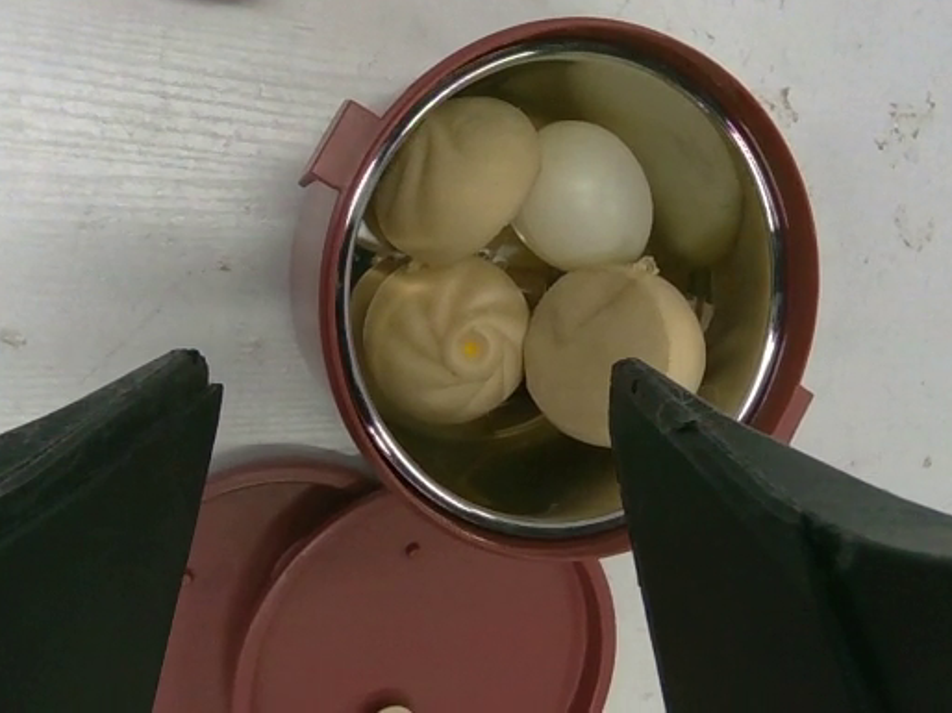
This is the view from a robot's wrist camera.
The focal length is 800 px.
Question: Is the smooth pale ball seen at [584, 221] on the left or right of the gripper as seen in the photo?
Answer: right

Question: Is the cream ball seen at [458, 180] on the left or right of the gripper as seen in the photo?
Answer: right

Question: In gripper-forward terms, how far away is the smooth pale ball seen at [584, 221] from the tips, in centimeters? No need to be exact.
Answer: 10 cm

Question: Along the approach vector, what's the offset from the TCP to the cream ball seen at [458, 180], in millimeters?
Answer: 90 mm

